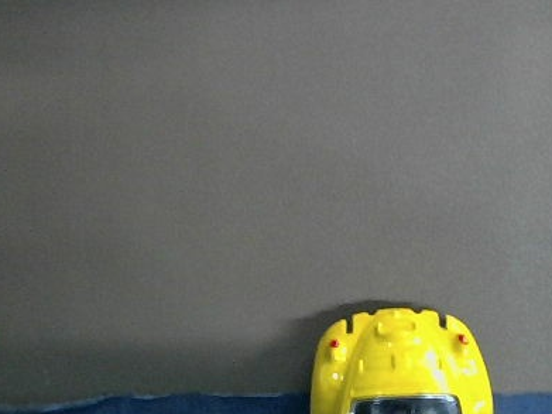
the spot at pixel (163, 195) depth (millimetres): 186
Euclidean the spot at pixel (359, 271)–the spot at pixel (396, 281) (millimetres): 11
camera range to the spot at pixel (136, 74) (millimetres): 185
